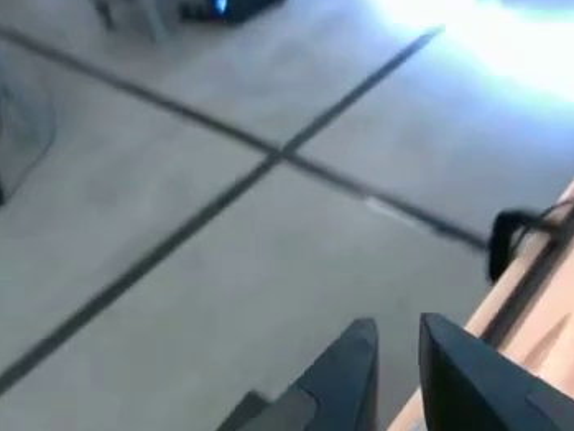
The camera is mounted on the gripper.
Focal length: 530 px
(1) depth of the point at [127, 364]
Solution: 1716 mm from the camera.
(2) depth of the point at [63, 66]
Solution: 3406 mm from the camera.
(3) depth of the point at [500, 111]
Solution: 2298 mm from the camera.
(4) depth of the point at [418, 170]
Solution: 2119 mm from the camera.
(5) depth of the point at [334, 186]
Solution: 2141 mm from the camera.
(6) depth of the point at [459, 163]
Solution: 2095 mm from the camera.
